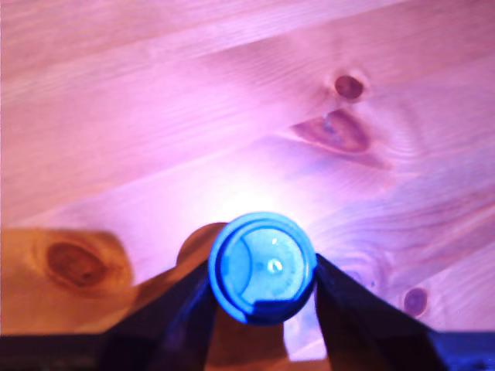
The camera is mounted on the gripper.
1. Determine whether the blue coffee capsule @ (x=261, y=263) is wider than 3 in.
No.
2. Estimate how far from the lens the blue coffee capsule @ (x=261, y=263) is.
111 mm, roughly.
